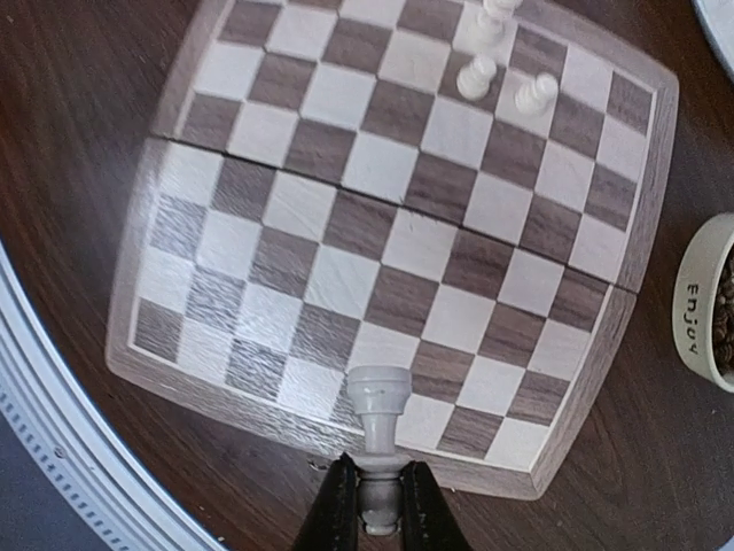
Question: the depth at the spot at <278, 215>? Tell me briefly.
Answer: Roughly 0.185m from the viewpoint.

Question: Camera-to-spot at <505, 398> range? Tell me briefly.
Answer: Roughly 0.196m from the viewpoint.

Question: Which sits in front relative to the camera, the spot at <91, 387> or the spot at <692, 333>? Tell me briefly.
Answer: The spot at <692, 333> is nearer.

